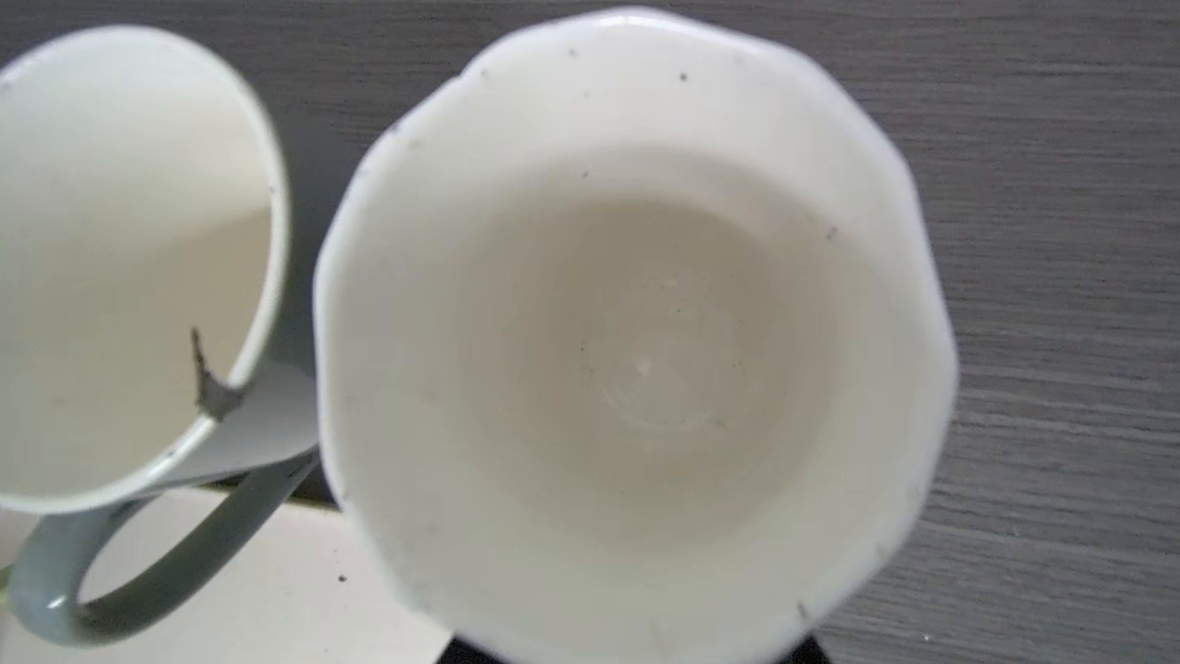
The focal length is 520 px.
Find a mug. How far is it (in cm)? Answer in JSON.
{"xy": [124, 226], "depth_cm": 12.0}
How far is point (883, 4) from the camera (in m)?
0.192
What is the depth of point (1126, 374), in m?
0.164
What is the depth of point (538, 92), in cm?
7.1
